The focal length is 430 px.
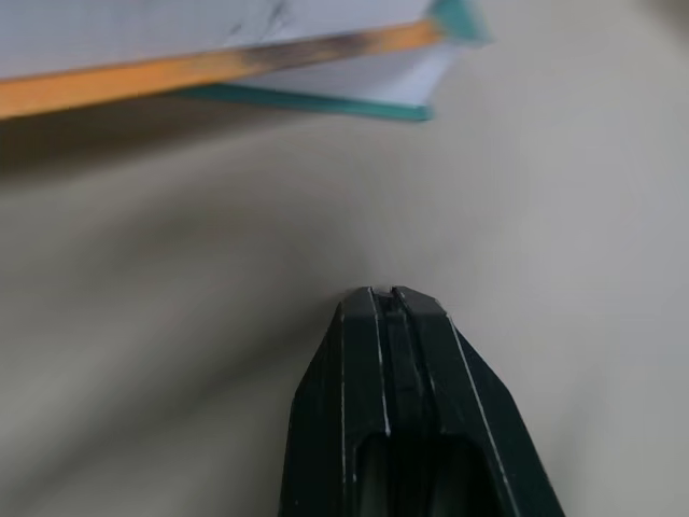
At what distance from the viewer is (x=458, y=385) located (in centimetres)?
6.3

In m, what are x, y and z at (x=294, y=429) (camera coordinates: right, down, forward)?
(-0.006, 0.025, 0.061)

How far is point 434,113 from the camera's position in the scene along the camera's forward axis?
14.2cm

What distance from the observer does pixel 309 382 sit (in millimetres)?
67

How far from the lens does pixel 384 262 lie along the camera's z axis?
107 millimetres

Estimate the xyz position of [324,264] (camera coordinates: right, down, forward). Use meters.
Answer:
(-0.003, 0.002, 0.100)

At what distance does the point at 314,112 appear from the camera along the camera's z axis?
0.398ft

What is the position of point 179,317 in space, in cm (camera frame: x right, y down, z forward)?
(-3.1, 1.2, 8.3)

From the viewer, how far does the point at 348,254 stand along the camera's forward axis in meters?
0.104

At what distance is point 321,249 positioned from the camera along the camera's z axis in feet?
0.333

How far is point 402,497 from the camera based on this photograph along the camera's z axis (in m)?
0.060

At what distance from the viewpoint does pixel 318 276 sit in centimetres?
9.8
